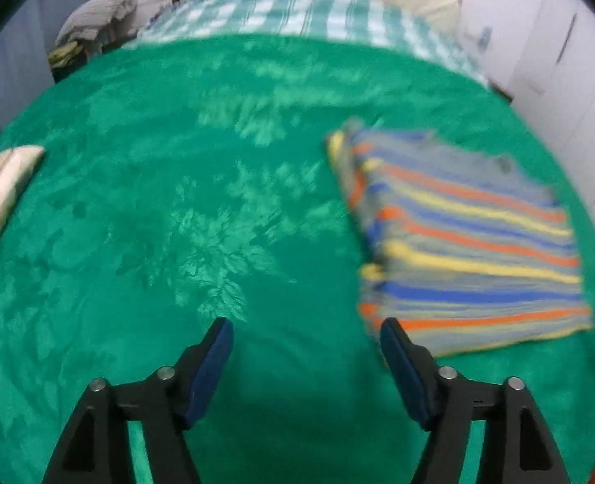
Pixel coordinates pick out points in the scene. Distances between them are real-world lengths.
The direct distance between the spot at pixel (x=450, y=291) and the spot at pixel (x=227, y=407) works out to eighteen centimetres.
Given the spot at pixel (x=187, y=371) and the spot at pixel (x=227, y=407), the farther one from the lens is the spot at pixel (x=227, y=407).
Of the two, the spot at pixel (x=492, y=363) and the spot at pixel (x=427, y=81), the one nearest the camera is the spot at pixel (x=492, y=363).
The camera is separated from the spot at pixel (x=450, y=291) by seventeen centimetres.
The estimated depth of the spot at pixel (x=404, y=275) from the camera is seventeen centimetres.
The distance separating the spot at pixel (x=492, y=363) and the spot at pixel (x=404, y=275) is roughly twelve centimetres.
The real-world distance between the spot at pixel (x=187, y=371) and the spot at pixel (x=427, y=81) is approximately seventy-four centimetres.
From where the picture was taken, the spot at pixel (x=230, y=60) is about forty-three centimetres away.
